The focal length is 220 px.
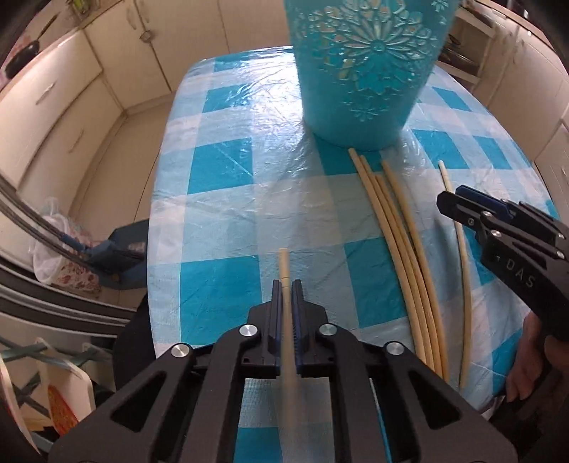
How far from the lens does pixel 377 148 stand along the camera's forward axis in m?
0.17

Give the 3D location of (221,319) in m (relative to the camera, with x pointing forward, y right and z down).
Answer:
(0.124, -0.038, 0.054)

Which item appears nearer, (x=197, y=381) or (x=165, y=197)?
(x=197, y=381)

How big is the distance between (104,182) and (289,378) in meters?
1.14

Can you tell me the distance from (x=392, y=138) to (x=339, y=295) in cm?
14.1

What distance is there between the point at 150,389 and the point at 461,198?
0.639 feet

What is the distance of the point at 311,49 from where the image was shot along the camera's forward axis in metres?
0.11

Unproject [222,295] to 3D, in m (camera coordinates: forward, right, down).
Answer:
(0.131, -0.038, 0.040)

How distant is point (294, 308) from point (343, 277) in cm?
4.9

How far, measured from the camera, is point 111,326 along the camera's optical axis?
1.018 feet

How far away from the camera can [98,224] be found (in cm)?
68.9

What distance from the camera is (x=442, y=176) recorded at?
159 mm

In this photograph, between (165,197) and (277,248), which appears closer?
(277,248)

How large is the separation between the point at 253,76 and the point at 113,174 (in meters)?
0.95

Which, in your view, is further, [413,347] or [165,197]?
[165,197]

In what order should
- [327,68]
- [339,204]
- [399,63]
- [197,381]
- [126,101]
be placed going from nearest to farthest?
1. [197,381]
2. [399,63]
3. [327,68]
4. [339,204]
5. [126,101]

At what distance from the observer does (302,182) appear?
163mm

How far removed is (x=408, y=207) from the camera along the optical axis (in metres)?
0.14

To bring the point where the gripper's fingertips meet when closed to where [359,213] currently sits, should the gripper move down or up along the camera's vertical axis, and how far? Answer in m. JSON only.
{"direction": "up", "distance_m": 0.048}

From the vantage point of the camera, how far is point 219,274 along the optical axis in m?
0.14

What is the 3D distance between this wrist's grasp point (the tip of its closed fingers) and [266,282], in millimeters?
11

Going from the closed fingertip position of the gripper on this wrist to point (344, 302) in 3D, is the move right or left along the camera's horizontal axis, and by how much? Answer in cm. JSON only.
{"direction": "right", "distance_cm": 3.8}

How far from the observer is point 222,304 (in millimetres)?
128

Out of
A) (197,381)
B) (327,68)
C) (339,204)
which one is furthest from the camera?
(339,204)

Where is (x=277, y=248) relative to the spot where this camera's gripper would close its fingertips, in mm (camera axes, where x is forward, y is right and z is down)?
(12, -3, -24)

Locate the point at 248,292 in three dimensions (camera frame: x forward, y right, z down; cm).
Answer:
(13.1, -2.2, 3.8)

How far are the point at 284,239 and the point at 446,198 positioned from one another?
124 millimetres
